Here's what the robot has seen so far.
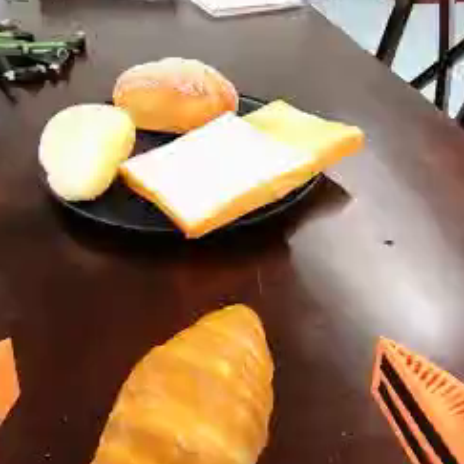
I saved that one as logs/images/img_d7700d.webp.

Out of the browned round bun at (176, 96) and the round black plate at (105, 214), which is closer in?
The round black plate.

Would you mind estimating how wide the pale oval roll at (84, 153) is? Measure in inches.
2.9 inches.

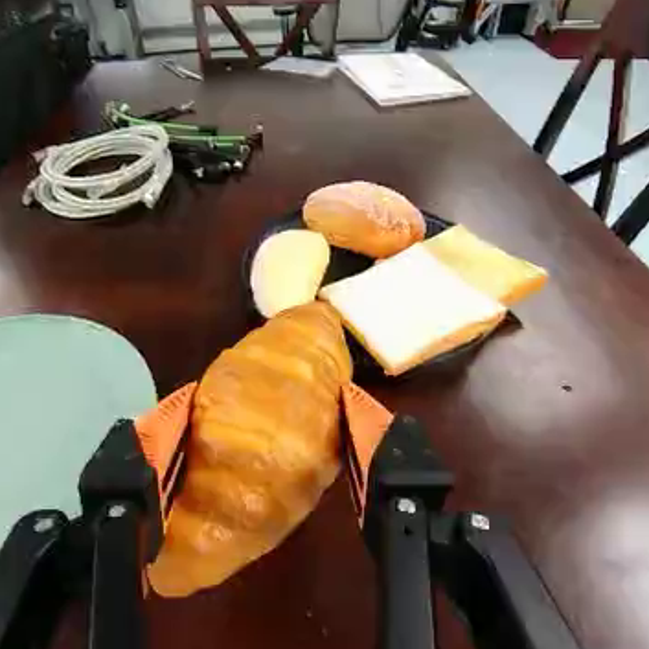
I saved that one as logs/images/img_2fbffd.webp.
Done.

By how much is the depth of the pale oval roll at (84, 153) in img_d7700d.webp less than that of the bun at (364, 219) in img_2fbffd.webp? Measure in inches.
3.0 inches.

